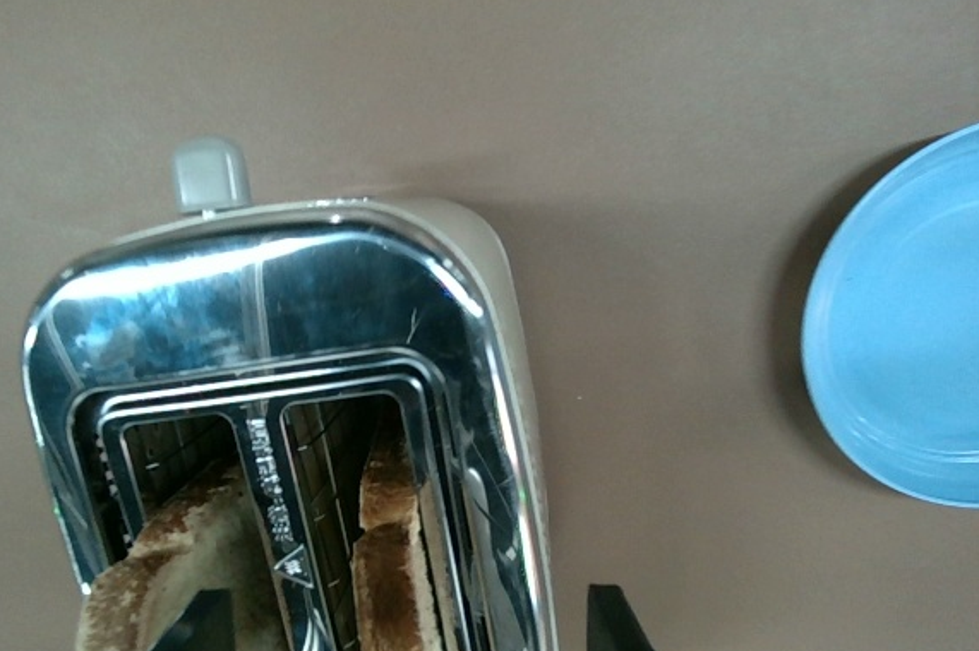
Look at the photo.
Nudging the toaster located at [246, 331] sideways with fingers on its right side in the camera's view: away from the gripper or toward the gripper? away from the gripper
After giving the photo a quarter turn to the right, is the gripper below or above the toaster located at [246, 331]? below
